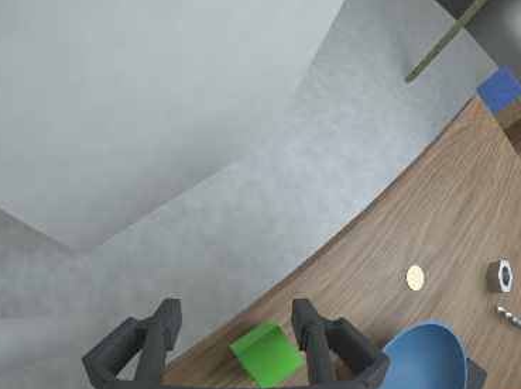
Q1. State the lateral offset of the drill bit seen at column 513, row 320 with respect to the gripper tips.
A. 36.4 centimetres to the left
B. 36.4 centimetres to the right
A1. B

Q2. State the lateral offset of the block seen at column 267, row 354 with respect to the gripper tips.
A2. 1.9 centimetres to the right

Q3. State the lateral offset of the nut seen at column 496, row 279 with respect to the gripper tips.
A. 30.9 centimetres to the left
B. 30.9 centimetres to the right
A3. B

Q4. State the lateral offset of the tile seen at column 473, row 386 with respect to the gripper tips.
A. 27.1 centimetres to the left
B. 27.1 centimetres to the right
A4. B

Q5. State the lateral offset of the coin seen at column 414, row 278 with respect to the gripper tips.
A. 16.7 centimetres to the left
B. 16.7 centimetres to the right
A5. B

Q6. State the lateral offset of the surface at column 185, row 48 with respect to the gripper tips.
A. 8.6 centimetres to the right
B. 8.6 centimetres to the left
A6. B

